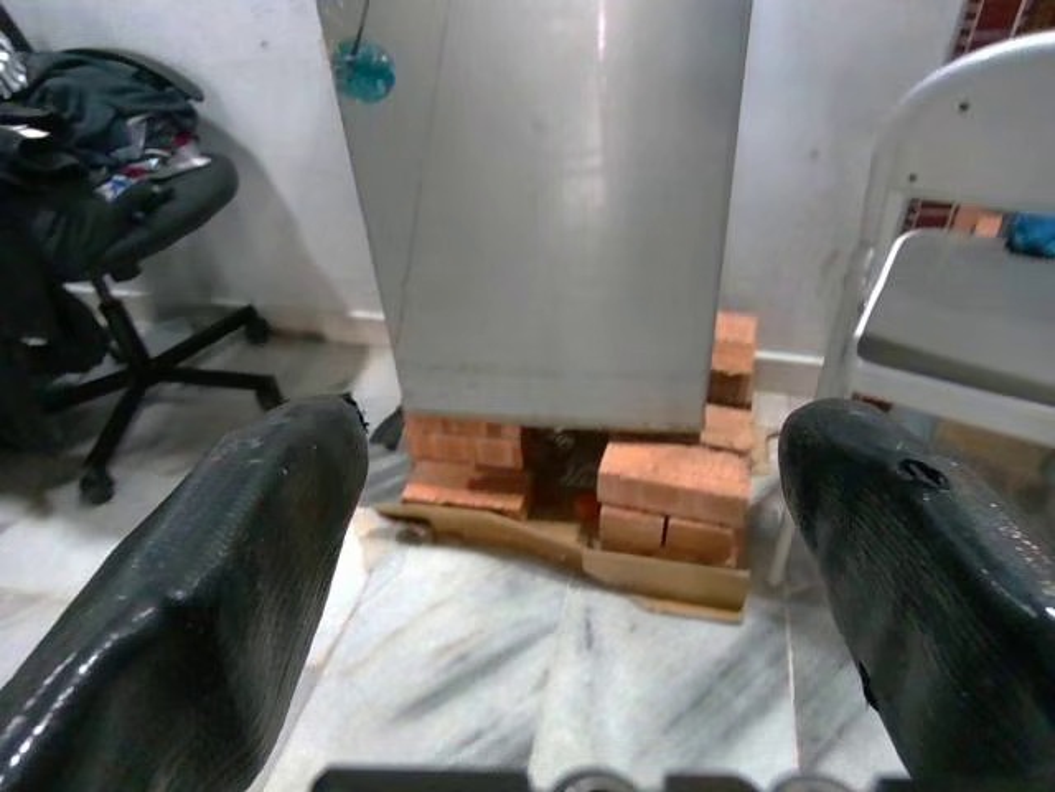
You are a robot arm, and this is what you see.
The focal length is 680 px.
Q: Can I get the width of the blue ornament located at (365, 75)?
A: The span of the blue ornament located at (365, 75) from edge to edge is 2.8 inches.
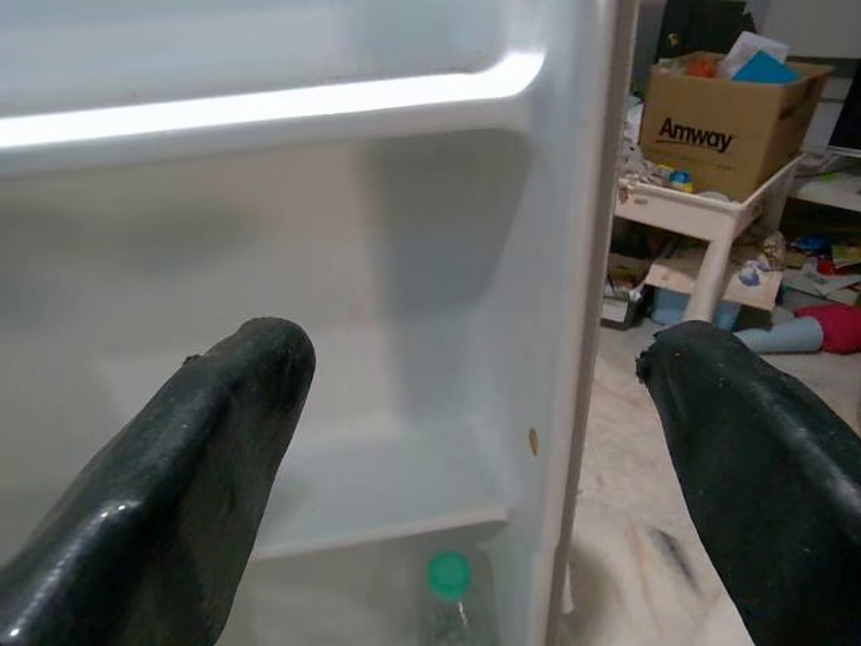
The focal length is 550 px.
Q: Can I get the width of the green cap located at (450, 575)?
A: The span of the green cap located at (450, 575) from edge to edge is 1.2 inches.
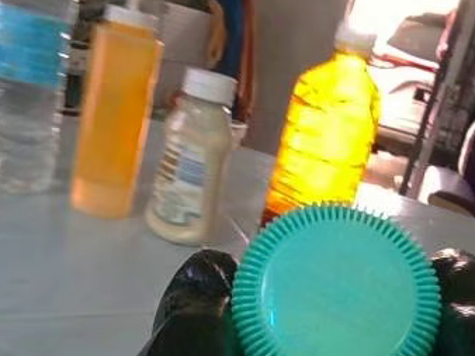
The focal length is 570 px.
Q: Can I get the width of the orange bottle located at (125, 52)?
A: The span of the orange bottle located at (125, 52) from edge to edge is 2.0 inches.
